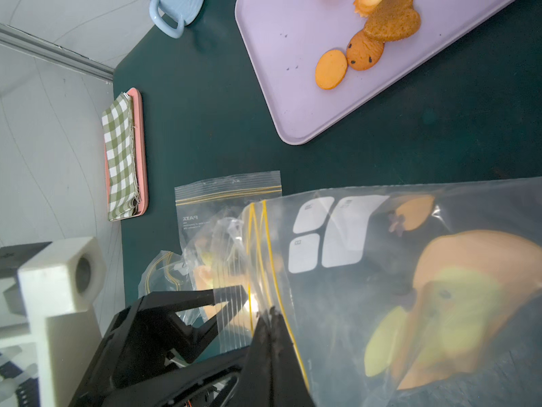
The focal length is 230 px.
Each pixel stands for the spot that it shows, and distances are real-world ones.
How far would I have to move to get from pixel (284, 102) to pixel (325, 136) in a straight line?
8.3 centimeters.
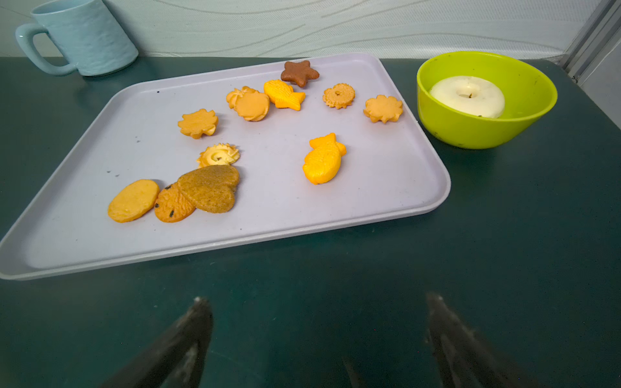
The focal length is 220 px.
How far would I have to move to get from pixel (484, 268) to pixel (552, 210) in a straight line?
8.9 centimeters.
